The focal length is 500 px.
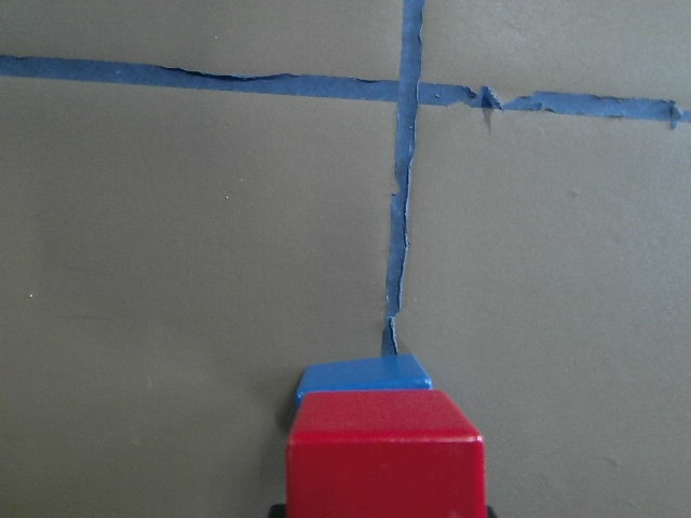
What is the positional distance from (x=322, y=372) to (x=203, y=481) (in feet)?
0.255

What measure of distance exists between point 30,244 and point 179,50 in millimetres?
112

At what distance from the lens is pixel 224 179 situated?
0.231 m

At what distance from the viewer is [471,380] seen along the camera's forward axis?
23.2 centimetres

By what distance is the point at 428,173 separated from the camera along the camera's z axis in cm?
23.3

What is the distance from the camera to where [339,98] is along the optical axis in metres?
0.232

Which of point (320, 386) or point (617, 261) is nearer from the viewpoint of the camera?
point (320, 386)

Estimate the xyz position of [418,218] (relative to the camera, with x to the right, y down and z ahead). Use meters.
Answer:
(0.033, -0.020, 0.232)

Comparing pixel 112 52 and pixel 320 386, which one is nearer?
pixel 320 386

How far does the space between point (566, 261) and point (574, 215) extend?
0.022 metres

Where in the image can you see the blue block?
(365, 377)

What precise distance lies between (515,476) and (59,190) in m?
0.248

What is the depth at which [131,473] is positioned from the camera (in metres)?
0.229

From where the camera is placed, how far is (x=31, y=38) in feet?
0.754

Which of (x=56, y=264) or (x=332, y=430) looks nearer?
(x=332, y=430)

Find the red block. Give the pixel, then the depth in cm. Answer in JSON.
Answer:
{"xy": [383, 460], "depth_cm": 13.2}

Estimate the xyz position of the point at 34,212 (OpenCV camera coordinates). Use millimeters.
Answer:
(-143, -23, 229)

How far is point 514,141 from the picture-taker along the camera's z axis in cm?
23.3

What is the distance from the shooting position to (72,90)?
230 mm
